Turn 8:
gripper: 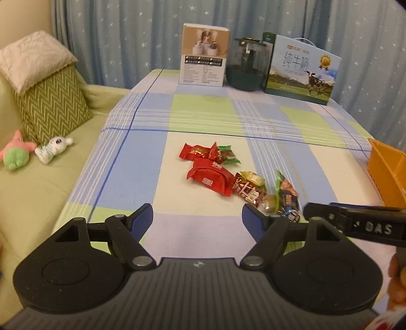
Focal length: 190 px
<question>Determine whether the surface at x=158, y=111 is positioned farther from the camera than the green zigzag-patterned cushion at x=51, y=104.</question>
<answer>No</answer>
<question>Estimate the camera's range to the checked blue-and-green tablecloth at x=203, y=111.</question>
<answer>The camera is 42.1 cm from the checked blue-and-green tablecloth at x=203, y=111.</answer>
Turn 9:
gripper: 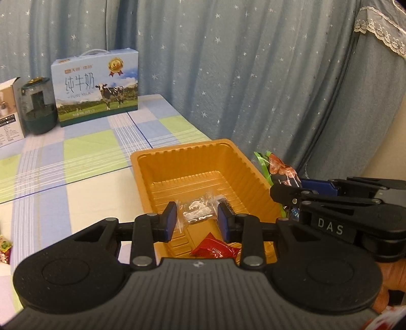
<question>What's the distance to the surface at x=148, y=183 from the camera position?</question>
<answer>The camera is 36.0 cm from the surface at x=148, y=183.</answer>
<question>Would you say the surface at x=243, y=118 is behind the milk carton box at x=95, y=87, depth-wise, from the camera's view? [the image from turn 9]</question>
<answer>Yes</answer>
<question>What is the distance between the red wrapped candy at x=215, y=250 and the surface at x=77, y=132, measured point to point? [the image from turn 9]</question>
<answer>Looks like 48.7 cm.</answer>
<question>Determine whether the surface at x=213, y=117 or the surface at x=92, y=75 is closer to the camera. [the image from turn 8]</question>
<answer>The surface at x=213, y=117, I think.</answer>
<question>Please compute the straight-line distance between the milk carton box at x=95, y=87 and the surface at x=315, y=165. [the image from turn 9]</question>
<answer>Best guess: 126.3 cm.</answer>
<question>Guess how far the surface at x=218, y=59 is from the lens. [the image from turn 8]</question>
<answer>50.3 cm, roughly.</answer>
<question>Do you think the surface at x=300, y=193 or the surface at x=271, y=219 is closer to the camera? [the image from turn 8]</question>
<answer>It's the surface at x=271, y=219.</answer>
